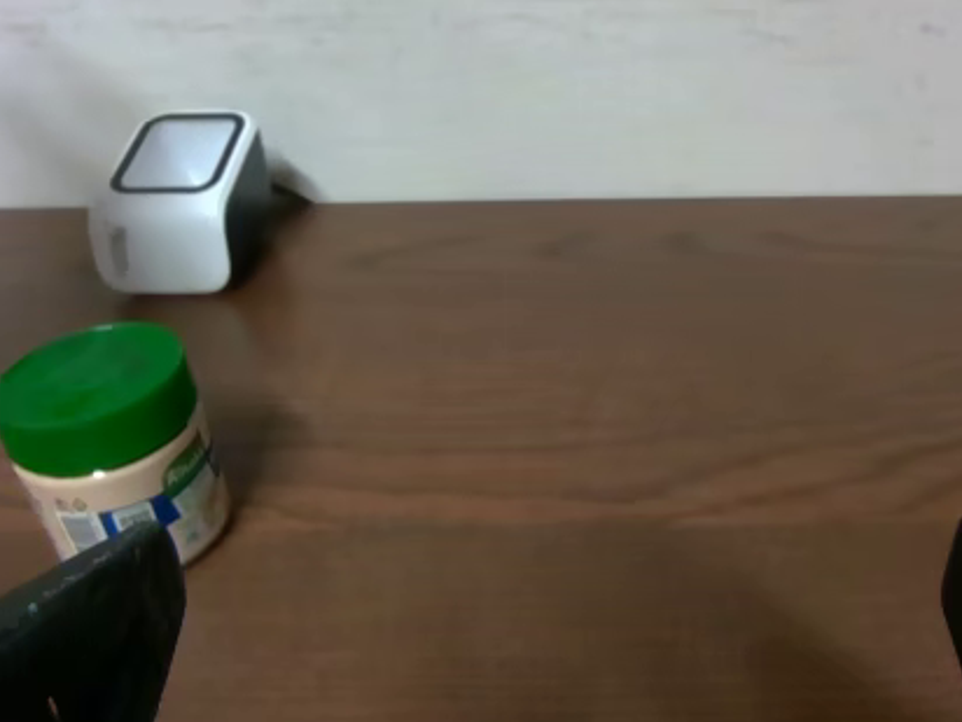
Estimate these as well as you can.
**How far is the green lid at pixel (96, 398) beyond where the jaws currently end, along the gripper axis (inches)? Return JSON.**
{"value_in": 5.9}

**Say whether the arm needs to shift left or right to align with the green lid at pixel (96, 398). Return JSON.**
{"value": "left"}

